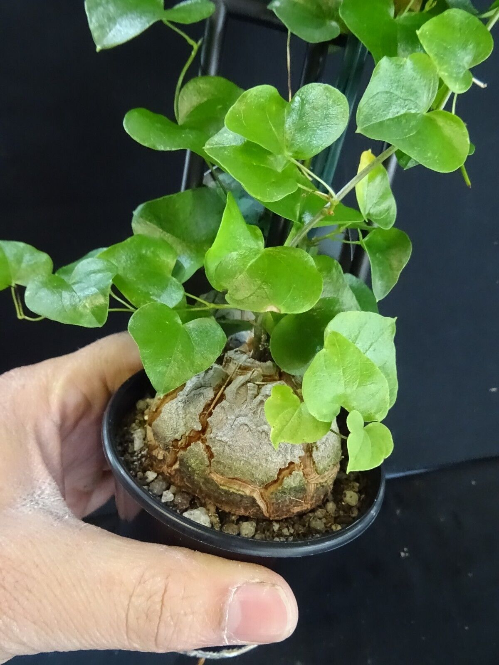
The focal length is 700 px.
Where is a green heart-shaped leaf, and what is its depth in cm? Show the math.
Location: (290, 119)
Edges: (225, 120), (347, 119)
Span in pixels = √((347 - 225)² + (120 - 119)²) = 122 px
Real span ≈ 3.2 cm
Distance = focal length · real span / span in pixels = 700 · 3.2 / 122 = 18.4 cm
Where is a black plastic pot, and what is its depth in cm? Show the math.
Location: (190, 533)
Edges: (110, 467), (340, 547)
Span in pixels = √((340 - 110)² + (547 - 467)²) = 244 px
Real span ≈ 8.1 cm
Distance = focal length · real span / span in pixels = 700 · 8.1 / 244 = 23.2 cm
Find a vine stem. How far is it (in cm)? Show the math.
Location: (342, 195)
Edges: (289, 245), (393, 146)
Span in pixels = √((393 - 289)² + (245 - 146)²) = 144 px
Real span ≈ 4.0 cm
Distance = focal length · real span / span in pixels = 700 · 4.0 / 144 = 19.4 cm
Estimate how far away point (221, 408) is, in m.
0.241
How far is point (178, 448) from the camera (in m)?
0.244
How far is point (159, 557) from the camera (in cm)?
22.9
